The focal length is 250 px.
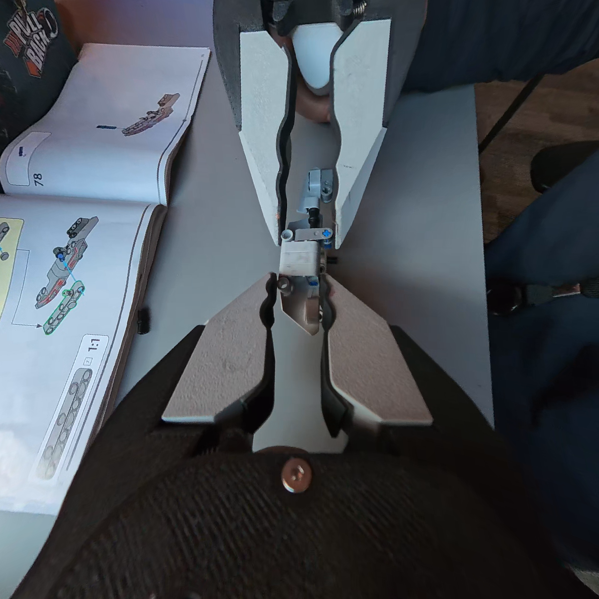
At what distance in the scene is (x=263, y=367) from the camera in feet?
0.254

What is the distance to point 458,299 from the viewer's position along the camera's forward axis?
0.176 metres

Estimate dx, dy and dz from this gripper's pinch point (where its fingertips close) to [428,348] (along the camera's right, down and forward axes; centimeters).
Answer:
(8.5, 4.8, 1.3)

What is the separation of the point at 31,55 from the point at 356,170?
11.54 inches

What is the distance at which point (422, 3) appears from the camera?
0.107 metres

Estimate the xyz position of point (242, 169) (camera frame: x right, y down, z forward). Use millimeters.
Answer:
(-48, -108, 209)

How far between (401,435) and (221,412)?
1.78 inches

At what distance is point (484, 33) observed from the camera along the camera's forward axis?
0.198 meters

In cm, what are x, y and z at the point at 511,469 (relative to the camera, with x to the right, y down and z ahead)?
(4.6, 3.7, 5.4)

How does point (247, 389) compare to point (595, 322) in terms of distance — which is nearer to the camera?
point (247, 389)

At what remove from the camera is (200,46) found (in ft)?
0.845

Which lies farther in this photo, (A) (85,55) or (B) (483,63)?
(A) (85,55)

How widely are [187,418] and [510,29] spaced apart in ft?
1.107

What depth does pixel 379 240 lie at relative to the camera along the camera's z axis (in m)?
0.190

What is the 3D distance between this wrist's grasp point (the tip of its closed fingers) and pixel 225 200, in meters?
0.099

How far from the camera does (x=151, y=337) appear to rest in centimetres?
16.6

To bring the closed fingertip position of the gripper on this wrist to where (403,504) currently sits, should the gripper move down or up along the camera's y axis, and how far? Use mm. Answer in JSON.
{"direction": "down", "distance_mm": 52}

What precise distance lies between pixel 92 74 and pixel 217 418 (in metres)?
0.352

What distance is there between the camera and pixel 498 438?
60 millimetres

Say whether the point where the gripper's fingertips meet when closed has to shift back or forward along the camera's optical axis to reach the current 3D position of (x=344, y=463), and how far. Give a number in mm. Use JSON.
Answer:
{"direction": "back", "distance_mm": 101}

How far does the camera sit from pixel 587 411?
0.535 feet

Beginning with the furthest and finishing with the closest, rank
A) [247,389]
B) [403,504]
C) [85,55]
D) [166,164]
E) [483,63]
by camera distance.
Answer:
[85,55] > [483,63] > [166,164] > [247,389] > [403,504]

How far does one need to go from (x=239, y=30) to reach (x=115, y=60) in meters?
0.227

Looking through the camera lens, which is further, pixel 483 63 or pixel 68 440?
pixel 483 63

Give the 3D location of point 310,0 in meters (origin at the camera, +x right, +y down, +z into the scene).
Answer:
(0.005, -0.136, 0.114)

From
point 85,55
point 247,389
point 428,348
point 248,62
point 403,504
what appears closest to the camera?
point 403,504

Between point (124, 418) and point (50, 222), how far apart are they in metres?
0.188
